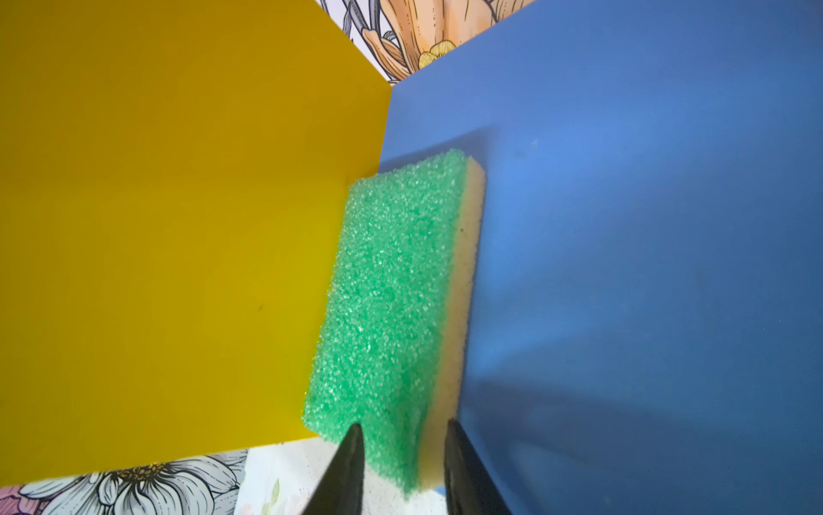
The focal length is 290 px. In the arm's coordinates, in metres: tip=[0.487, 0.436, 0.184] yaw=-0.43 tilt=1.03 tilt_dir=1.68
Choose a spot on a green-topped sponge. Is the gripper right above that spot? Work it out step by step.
Green-topped sponge: at (387, 372)
Going straight down, the gripper lands at: (405, 436)
Offset right in the image ≈ -0.009 m
Offset up in the image ≈ 0.019 m
Image right, in the arm's axes = (cos(yaw), sin(yaw)) = (cos(-0.43), sin(-0.43)) = (0.909, -0.417)
Image up, in the arm's axes = (-sin(yaw), cos(yaw)) = (0.417, 0.909)
Move = offset right × image right + offset up × image up = -0.009 × (0.909, -0.417) + 0.019 × (0.417, 0.909) = (0.000, 0.021) m
New position = tip + move = (0.487, 0.436) + (0.000, 0.021) = (0.487, 0.457) m
Length of the move = √(0.000² + 0.021²) = 0.021 m
Lined up (within 0.02 m)? 0.021 ≥ 0.02, so no
